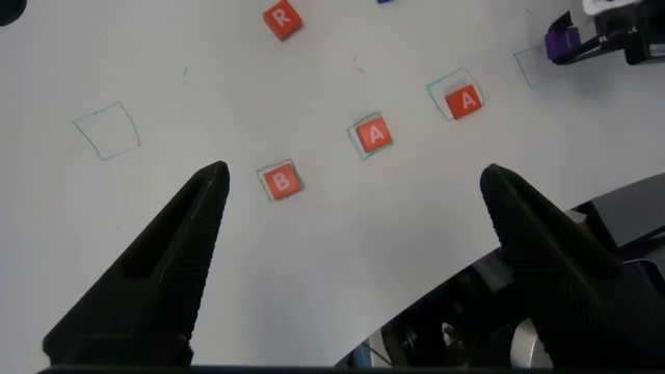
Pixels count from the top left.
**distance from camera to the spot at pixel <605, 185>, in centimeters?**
Relative to the camera, the spot at pixel <605, 185> sits at a depth of 41.7 cm.

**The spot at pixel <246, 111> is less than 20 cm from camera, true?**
no

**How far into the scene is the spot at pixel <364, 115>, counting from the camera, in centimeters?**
The distance between the lens and the spot at pixel <364, 115> is 37.9 cm.

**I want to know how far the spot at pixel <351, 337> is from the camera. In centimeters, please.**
In this image, the depth of the spot at pixel <351, 337> is roughly 36.7 cm.

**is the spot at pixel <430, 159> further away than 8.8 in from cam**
yes

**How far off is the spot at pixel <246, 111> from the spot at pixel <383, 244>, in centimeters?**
The estimated distance from the spot at pixel <246, 111> to the spot at pixel <383, 244> is 21.0 cm.

